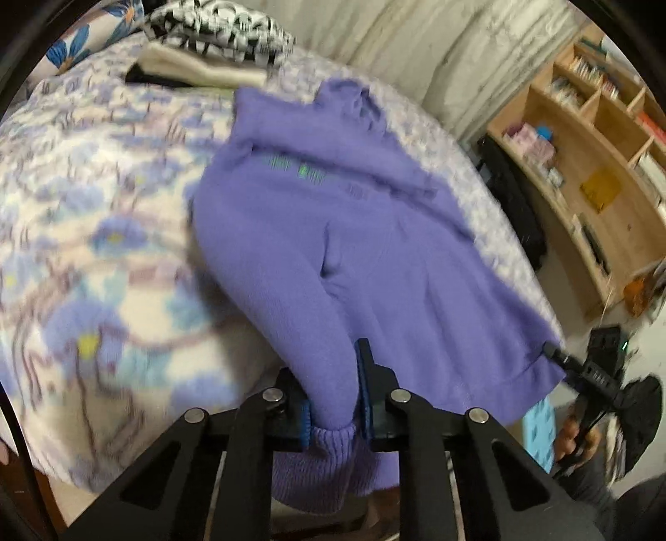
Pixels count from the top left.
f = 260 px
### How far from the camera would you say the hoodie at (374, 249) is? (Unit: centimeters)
27.6 centimeters

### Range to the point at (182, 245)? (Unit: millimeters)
171 millimeters

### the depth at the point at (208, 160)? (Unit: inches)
9.4 inches

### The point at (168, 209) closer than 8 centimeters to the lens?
Nope

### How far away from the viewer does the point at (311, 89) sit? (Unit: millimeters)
514 millimeters

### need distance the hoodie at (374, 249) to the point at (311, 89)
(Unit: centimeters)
52.0 centimeters

